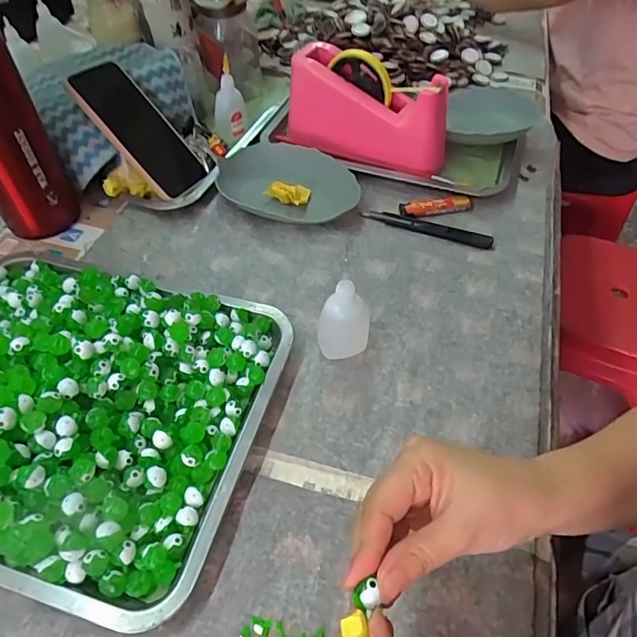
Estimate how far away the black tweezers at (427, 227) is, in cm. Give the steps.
Opposite edges: (362, 212), (492, 244)
Physical size across the line of sight ≈ 14.6 cm
Size in the image = √((492 - 362)² + (244 - 212)²) = 134 px
Focal length ≈ 490 px
Distance = focal length × physical size / size in the image = 490 × 14.6 / 134 = 53.4 cm
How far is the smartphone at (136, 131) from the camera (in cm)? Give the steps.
Opposite edges: (86, 69), (190, 190)
Physical size across the line of sight ≈ 17.5 cm
Size in the image = √((190 - 86)² + (190 - 69)²) = 160 px
Distance = focal length × physical size / size in the image = 490 × 17.5 / 160 = 53.6 cm
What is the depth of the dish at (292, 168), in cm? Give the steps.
Opposite edges: (218, 168), (361, 194)
Physical size across the line of sight ≈ 16.6 cm
Size in the image = √((361 - 218)² + (194 - 168)²) = 145 px
Distance = focal length × physical size / size in the image = 490 × 16.6 / 145 = 56.1 cm
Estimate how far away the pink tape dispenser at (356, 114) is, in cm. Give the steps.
Opposite edges: (289, 88), (446, 131)
Physical size across the line of sight ≈ 19.1 cm
Size in the image = √((446 - 289)² + (131 - 88)²) = 163 px
Distance = focal length × physical size / size in the image = 490 × 19.1 / 163 = 57.4 cm
